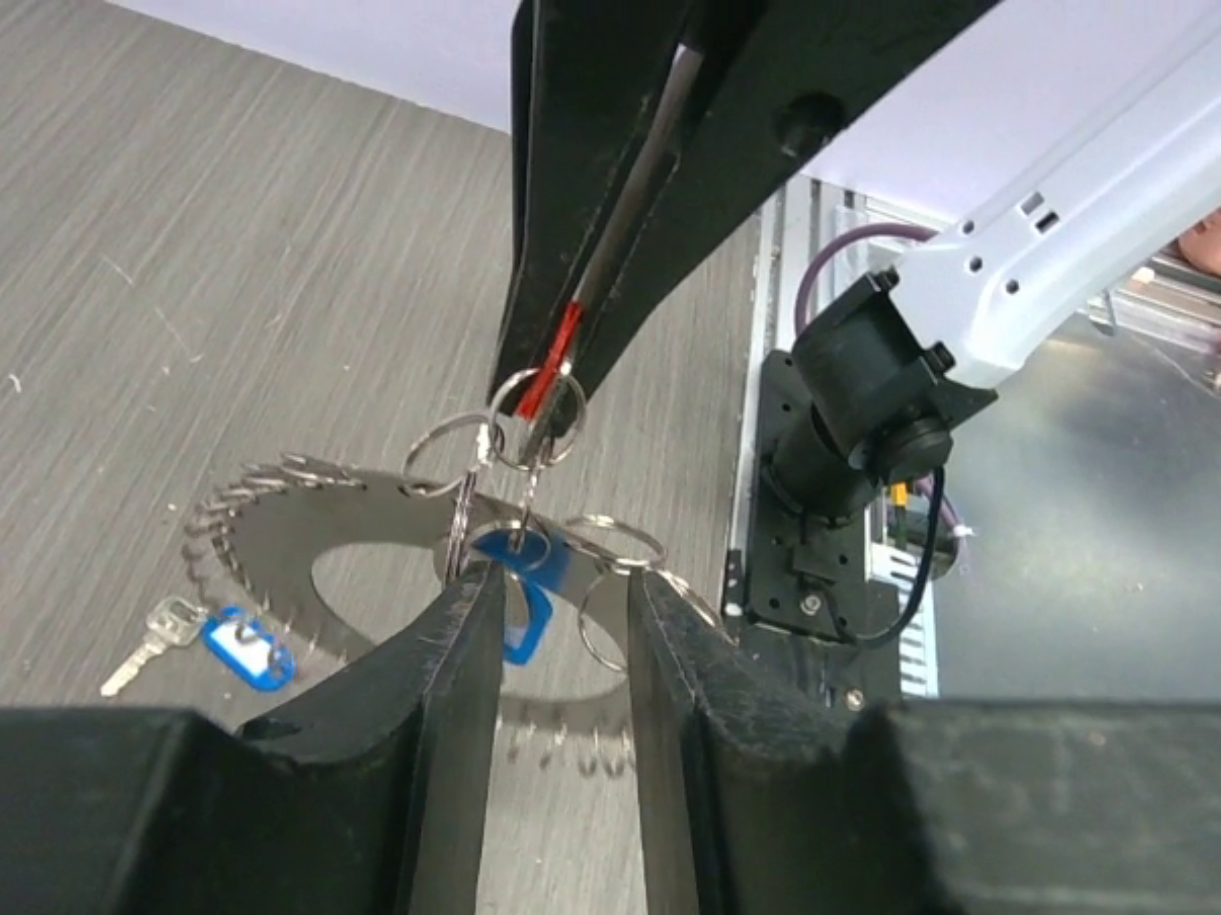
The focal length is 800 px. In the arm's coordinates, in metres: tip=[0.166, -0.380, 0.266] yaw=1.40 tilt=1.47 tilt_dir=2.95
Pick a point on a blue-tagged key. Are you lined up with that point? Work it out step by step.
Blue-tagged key: pixel (241, 642)
Going straight down, the gripper lands at: (459, 828)
Error right in the image ≈ -0.108 m
Error up in the image ≈ 0.075 m
Image right, in the arm's axes = (cos(yaw), sin(yaw)) = (cos(1.40), sin(1.40)) = (0.170, 0.985)
Image up, in the arm's axes = (-sin(yaw), cos(yaw)) = (-0.985, 0.170)
Move = error right × image right + error up × image up = -0.108 × (0.170, 0.985) + 0.075 × (-0.985, 0.170) = (-0.092, -0.094) m
New position = tip + move = (0.166, -0.380) + (-0.092, -0.094) = (0.074, -0.474) m
Length of the move = √((-0.092)² + (-0.094)²) = 0.132 m
Lined up (within 0.02 m)? 0.132 ≥ 0.02, so no
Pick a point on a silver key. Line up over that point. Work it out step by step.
Silver key: pixel (175, 622)
Going straight down, the gripper lands at: (459, 828)
Error right in the image ≈ -0.140 m
Error up in the image ≈ 0.083 m
Image right, in the arm's axes = (cos(yaw), sin(yaw)) = (cos(1.40), sin(1.40)) = (0.170, 0.985)
Image up, in the arm's axes = (-sin(yaw), cos(yaw)) = (-0.985, 0.170)
Move = error right × image right + error up × image up = -0.140 × (0.170, 0.985) + 0.083 × (-0.985, 0.170) = (-0.106, -0.124) m
New position = tip + move = (0.166, -0.380) + (-0.106, -0.124) = (0.060, -0.504) m
Length of the move = √((-0.106)² + (-0.124)²) = 0.163 m
Lined up before the move (within 0.02 m)? 0.163 ≥ 0.02, so no
